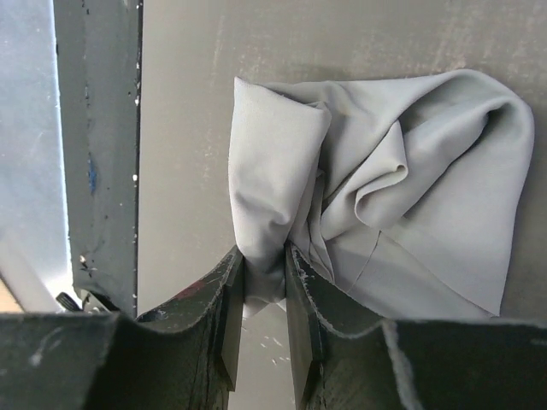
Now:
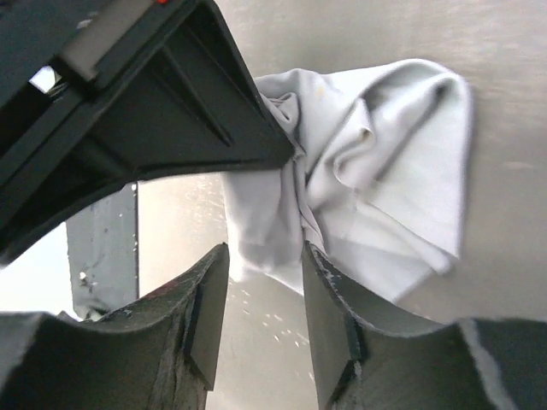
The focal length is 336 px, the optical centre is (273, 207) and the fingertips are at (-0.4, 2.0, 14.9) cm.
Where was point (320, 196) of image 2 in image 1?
[336, 227]
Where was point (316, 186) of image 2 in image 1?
[333, 216]
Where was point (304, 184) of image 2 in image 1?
[320, 209]
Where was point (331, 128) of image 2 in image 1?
[358, 155]
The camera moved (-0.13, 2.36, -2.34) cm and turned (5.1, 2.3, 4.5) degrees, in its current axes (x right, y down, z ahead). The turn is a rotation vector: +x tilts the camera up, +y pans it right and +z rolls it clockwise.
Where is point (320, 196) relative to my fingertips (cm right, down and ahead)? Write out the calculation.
Match in image 1: (336, 227)
Lens distortion: small
With the camera's turn undone = (336, 227) rotated by (-5.1, -2.3, -4.5) degrees = (325, 252)
Disparity in y = 252 - 196 = 56 px
Pixels from centre = 252 - 207 = 45 px
Depth = (focal length * move down - pixels from centre * move ahead) / disparity = (336 * 2.36 - 45 * (-2.34)) / 56 = (792.96 - (-105.3)) / 56 = 898.26 / 56 = 16.0 cm
Right of the camera = (x - centre x) * depth / focal length = (320 - 273) * 16.0 / 336 = 2.2 cm
Down from the camera = (y - centre y) * depth / focal length = (196 - 207) * 16.0 / 336 = -0.5 cm
From the fingertips = (right, down, depth) - fingertips = (2.2, -0.5, 16.0) - (-0.4, 2.0, 14.9) = (2.6, -2.5, 1.1) cm
Between the fingers? no
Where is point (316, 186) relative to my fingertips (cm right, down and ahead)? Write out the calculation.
Match in image 1: (333, 216)
Lens distortion: small
With the camera's turn undone = (333, 216) rotated by (-5.1, -2.3, -4.5) degrees = (321, 242)
Disparity in y = 242 - 186 = 56 px
Pixels from centre = 242 - 207 = 35 px
Depth = (focal length * move down - pixels from centre * move ahead) / disparity = (336 * 2.36 - 35 * (-2.34)) / 56 = (792.96 - (-81.9)) / 56 = 874.86 / 56 = 15.6 cm
Right of the camera = (x - centre x) * depth / focal length = (316 - 273) * 15.6 / 336 = 2.0 cm
Down from the camera = (y - centre y) * depth / focal length = (186 - 207) * 15.6 / 336 = -1.0 cm
From the fingertips = (right, down, depth) - fingertips = (2.0, -1.0, 15.6) - (-0.4, 2.0, 14.9) = (2.4, -3.0, 0.7) cm
Between the fingers? no
